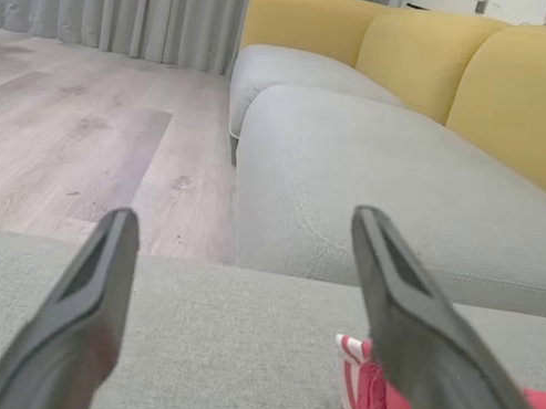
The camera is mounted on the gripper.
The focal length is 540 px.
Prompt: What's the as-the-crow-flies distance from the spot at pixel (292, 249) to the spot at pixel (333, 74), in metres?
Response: 1.5 meters.

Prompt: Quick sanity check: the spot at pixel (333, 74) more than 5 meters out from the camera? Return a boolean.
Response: False

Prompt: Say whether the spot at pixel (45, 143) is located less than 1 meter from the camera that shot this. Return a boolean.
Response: False

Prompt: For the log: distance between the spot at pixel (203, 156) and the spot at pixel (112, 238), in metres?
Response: 1.8 meters.

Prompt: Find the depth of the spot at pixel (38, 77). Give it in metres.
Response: 2.4 meters.

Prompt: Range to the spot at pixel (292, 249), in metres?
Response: 0.7 meters.

